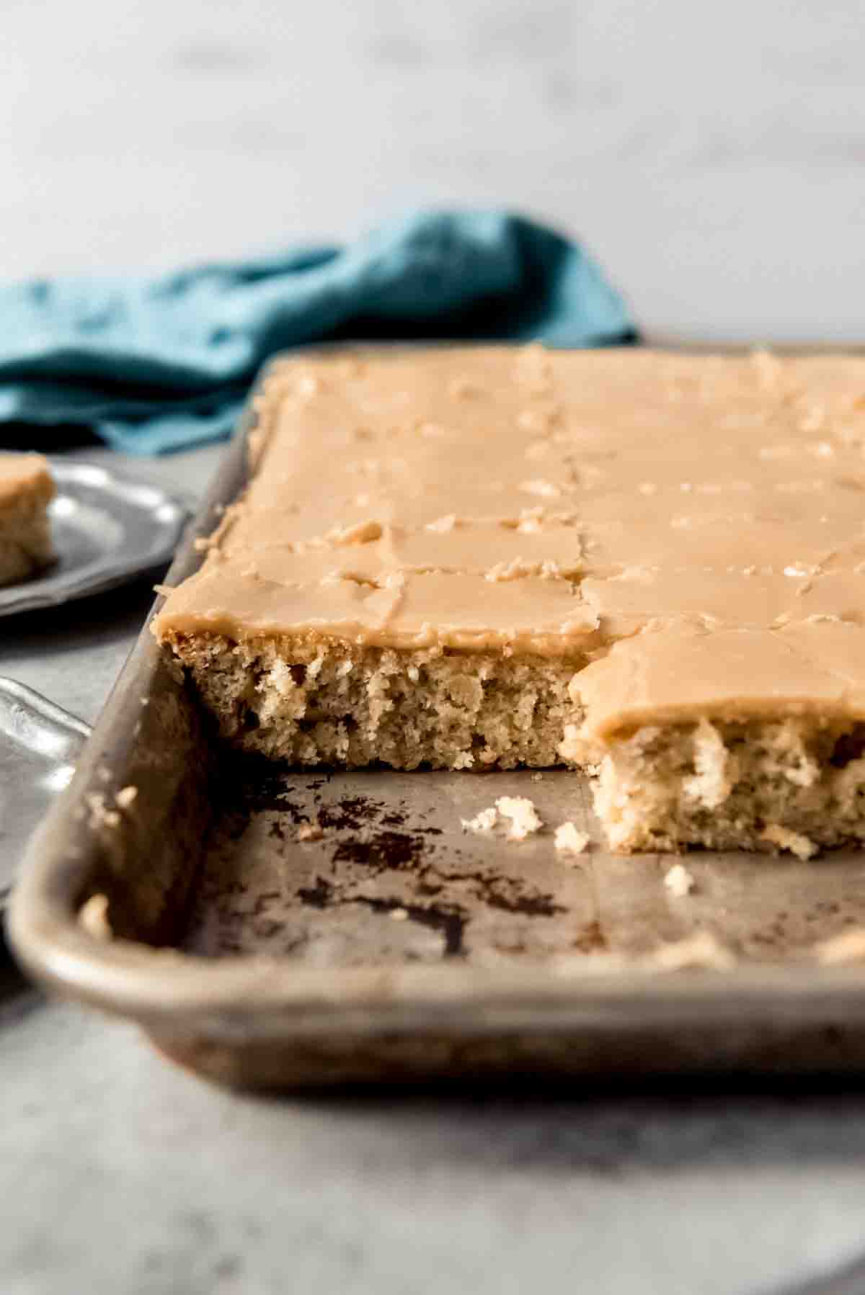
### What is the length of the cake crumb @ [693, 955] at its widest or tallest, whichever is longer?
1.3 cm

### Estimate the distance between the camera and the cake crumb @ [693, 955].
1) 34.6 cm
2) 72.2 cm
1

